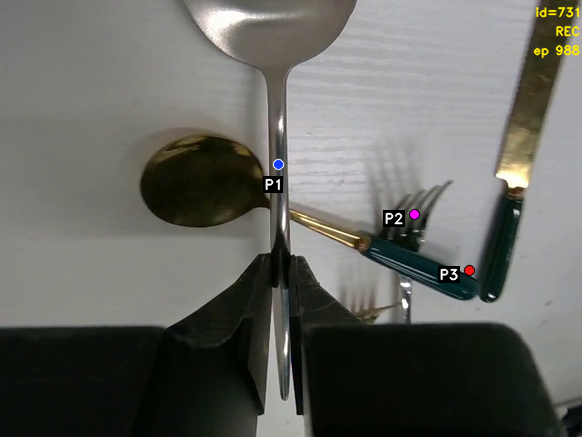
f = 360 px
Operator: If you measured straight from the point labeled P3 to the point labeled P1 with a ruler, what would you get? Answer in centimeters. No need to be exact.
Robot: approx 15 cm
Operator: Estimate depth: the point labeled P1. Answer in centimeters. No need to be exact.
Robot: Maybe 13 cm.
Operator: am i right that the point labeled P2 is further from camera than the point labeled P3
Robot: No
